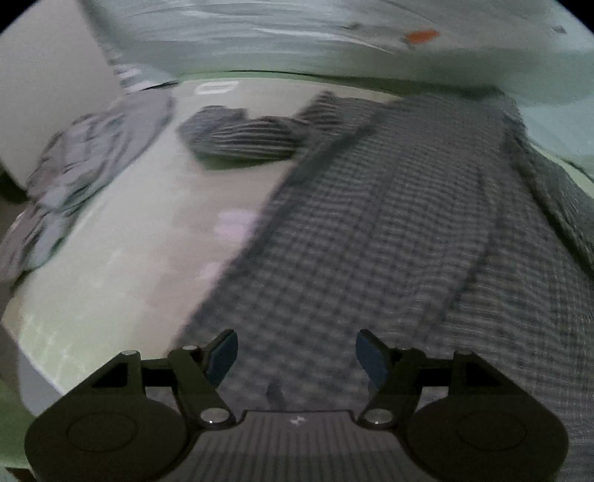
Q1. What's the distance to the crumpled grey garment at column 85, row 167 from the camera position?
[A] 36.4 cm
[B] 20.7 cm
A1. [A] 36.4 cm

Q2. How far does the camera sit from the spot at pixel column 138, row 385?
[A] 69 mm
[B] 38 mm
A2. [A] 69 mm

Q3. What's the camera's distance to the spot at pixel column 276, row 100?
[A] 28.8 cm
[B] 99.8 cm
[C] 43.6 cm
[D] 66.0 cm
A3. [C] 43.6 cm

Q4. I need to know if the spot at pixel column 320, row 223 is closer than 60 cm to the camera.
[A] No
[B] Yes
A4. [B] Yes

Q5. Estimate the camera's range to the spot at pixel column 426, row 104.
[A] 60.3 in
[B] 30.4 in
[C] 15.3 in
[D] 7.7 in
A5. [C] 15.3 in

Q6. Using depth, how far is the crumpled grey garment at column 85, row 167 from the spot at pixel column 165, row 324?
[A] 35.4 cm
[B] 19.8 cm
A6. [A] 35.4 cm

